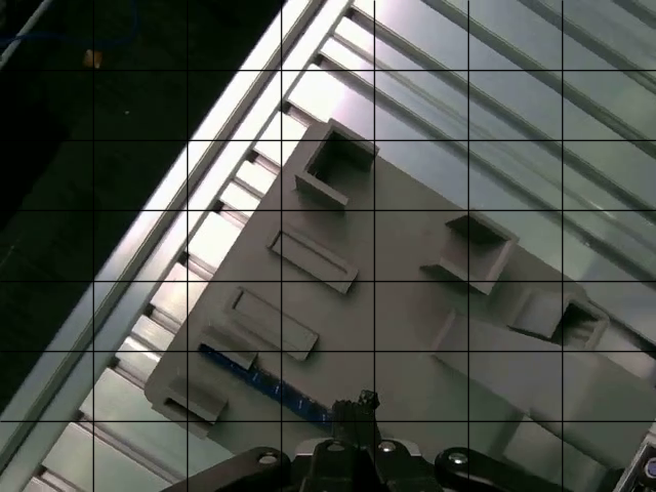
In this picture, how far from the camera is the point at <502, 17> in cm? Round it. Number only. 28
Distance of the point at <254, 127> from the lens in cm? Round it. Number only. 27
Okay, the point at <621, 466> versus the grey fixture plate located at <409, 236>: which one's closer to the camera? point at <621, 466>
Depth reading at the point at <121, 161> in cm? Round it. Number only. 104
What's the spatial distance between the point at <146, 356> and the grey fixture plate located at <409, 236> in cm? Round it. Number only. 18
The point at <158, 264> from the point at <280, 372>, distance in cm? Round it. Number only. 10
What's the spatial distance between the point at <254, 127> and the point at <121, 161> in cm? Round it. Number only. 93
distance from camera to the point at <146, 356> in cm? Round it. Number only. 26
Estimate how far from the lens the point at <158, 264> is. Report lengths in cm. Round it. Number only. 26
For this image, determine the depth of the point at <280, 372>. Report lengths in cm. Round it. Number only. 25
